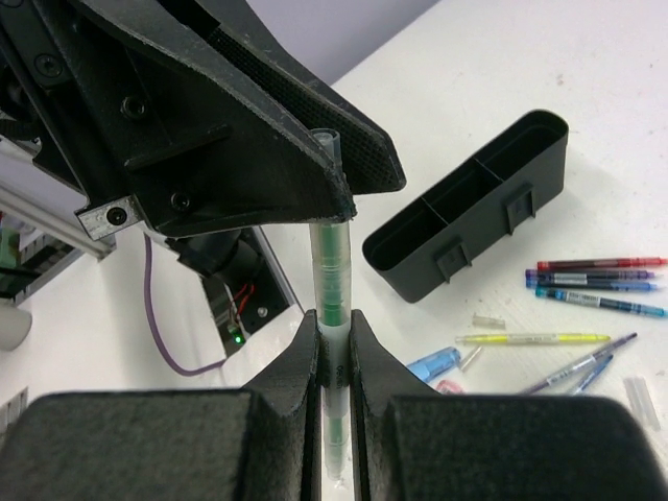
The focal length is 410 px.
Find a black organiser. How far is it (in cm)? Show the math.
Location: (499, 188)
Endpoints: (385, 278), (567, 135)
Size in the image = √((567 − 385)² + (278 − 135)²) = 231 px
Actual size ≈ 22.5 cm
Depth = focal length × actual size / size in the image = 410 × 22.5 / 231 = 39.9 cm
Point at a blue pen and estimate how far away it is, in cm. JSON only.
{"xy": [592, 376], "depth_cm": 37.8}
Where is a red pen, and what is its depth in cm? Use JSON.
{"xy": [618, 261], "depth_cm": 41.2}
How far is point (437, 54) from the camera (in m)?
0.660
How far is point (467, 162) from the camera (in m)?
0.430
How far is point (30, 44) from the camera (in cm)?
10.9
